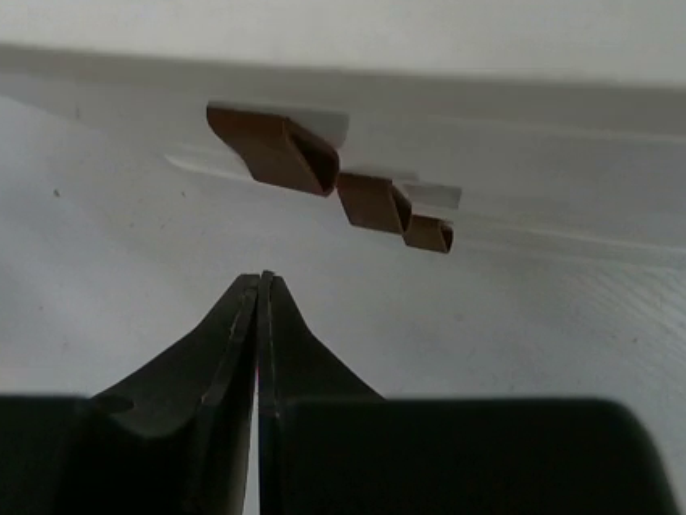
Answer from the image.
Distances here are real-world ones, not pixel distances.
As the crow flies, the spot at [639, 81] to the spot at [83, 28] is 9 centimetres.
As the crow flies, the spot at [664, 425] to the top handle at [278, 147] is 24 centimetres.
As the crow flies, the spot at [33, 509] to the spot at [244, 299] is 10 centimetres.
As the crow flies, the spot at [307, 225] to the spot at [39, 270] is 20 centimetres.
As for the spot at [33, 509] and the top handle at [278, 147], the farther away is the top handle at [278, 147].
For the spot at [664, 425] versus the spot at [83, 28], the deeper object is the spot at [664, 425].
